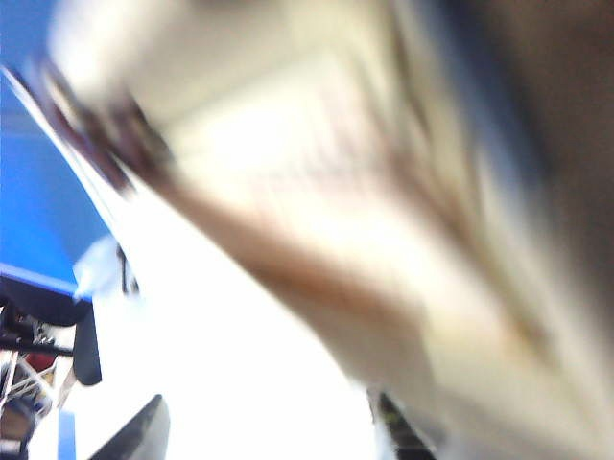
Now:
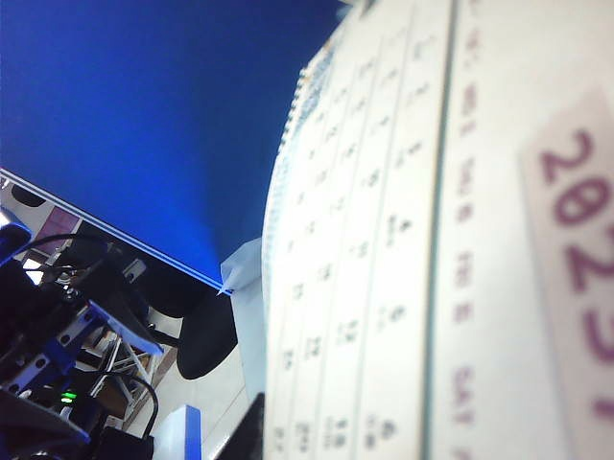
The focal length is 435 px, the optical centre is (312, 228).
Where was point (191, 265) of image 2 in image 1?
[46, 274]
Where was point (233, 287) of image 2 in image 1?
[90, 286]
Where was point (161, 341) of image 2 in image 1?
[52, 354]
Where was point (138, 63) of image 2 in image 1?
out of view
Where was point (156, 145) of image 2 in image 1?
out of view
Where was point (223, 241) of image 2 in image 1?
[73, 243]
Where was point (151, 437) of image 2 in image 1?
[26, 447]
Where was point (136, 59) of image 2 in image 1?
out of view
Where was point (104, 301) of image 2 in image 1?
out of view
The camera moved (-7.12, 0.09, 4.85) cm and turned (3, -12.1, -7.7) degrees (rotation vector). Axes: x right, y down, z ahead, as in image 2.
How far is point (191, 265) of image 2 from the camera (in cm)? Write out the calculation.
Same point in image 1: (46, 274)
Lens distortion: small
With the camera's turn undone = (46, 274) rotated by (-3, 12.1, 7.7) degrees = (153, 265)
Disparity in x = 153 - 191 = -38 px
Pixels from centre = 153 - 312 = -159 px
Depth = (focal length * move right - pixels from centre * move ahead) / disparity = (435 * (-7.12) - (-159) * 4.85) / (-38) = (-3097.2 - (-771.15)) / (-38) = -2326.05 / (-38) = 61.2 cm
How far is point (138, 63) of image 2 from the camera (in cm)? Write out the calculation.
Same point in image 1: out of view, so can't triangulate
Estimated depth ≈ 50.4 cm
